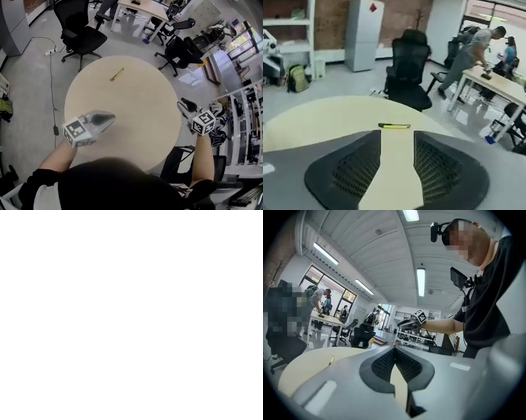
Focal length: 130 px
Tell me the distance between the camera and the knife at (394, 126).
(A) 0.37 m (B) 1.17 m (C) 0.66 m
(C) 0.66 m
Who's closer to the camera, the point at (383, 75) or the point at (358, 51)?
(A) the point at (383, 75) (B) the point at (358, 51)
(B) the point at (358, 51)
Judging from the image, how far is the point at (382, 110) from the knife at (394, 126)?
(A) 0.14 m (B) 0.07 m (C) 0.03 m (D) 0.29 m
(A) 0.14 m
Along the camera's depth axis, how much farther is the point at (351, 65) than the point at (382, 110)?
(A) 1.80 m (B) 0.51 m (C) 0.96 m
(A) 1.80 m
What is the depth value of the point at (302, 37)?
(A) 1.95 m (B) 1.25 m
(A) 1.95 m
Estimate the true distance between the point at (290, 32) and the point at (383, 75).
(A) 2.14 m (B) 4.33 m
(A) 2.14 m
